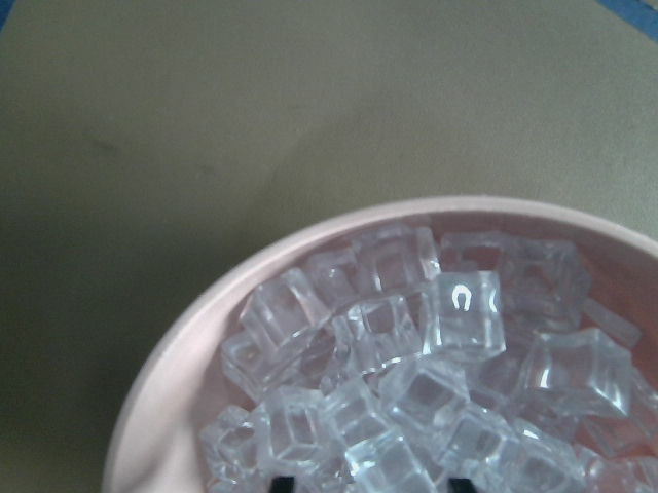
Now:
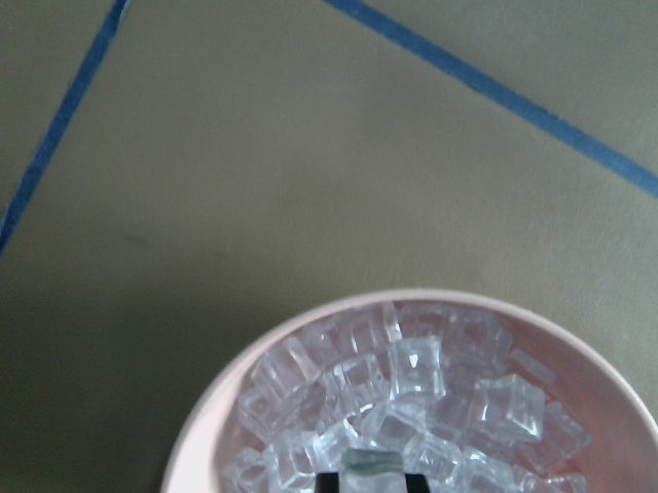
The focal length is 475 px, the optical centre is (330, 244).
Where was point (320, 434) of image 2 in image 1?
[325, 394]
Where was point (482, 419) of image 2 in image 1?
[541, 385]
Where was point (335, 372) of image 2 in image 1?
[350, 316]
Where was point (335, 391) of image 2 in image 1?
[348, 341]
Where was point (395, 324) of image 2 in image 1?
[432, 258]
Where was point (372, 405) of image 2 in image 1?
[399, 359]
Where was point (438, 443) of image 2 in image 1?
[478, 412]
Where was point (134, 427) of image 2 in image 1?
[101, 374]
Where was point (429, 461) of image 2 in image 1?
[470, 436]
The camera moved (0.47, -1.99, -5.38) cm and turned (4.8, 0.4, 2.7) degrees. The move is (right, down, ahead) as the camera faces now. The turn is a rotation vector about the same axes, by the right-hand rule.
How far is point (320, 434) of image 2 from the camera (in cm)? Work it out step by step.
Match in image 1: (325, 394)
Lens distortion: small
Corrected for the turn = (325, 394) rotated by (-4.8, -0.4, -2.7) degrees = (330, 439)
Disparity in x = 330 - 320 = 10 px
Pixels from centre = 330 - 330 = 0 px
Depth = (focal length * move right - pixels from centre * move ahead) / disparity = (475 * 0.47 - 0 * (-5.38)) / 10 = (223.25 - 0) / 10 = 223.25 / 10 = 22.3 cm
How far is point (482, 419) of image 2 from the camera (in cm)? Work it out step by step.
Match in image 1: (541, 385)
Lens distortion: small
Corrected for the turn = (541, 385) rotated by (-4.8, -0.4, -2.7) degrees = (550, 419)
Disparity in x = 550 - 482 = 68 px
Pixels from centre = 550 - 330 = 220 px
Depth = (focal length * move right - pixels from centre * move ahead) / disparity = (475 * 0.47 - 220 * (-5.38)) / 68 = (223.25 - (-1183.6)) / 68 = 1406.85 / 68 = 20.7 cm
